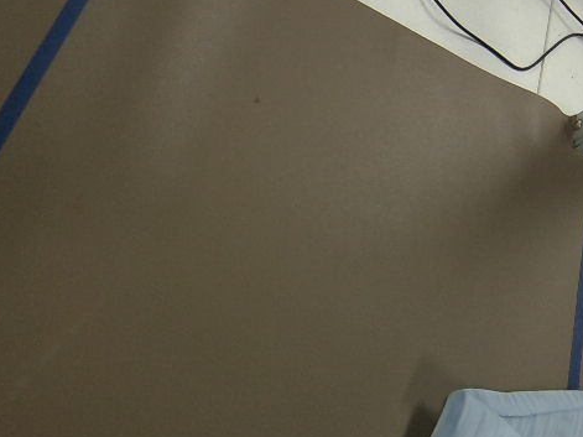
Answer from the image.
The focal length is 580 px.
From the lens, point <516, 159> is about 435 millimeters away.
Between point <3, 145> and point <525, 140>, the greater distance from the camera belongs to point <525, 140>.
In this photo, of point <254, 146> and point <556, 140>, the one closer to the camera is point <254, 146>.
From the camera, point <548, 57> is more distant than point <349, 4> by 215 millimeters.
